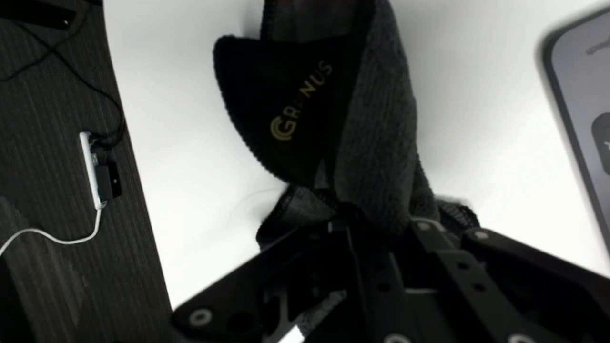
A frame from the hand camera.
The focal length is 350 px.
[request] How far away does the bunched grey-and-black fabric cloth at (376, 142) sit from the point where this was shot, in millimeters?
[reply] roughly 119mm
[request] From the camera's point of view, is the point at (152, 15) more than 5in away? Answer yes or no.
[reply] yes
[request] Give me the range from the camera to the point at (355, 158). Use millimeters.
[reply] roughly 121mm
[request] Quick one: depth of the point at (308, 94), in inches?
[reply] roughly 5.7in
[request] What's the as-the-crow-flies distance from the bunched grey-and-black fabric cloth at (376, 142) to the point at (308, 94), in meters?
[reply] roughly 0.041m
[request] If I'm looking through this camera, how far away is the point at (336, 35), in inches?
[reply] roughly 5.7in
